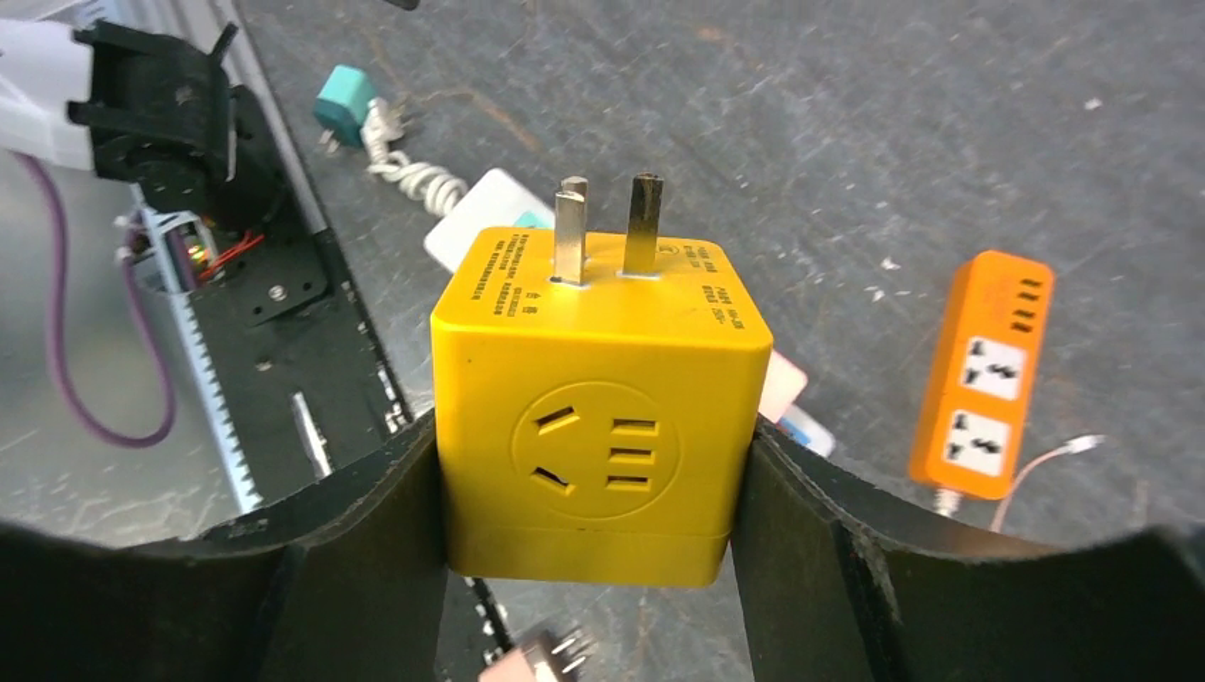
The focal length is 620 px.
When shrinking the frame from the left edge only, which survives the crop longest, the orange power strip or the plug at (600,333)?
The orange power strip.
Suppose the camera faces due south. Is the plug on the east or west side of the orange power strip?
East.
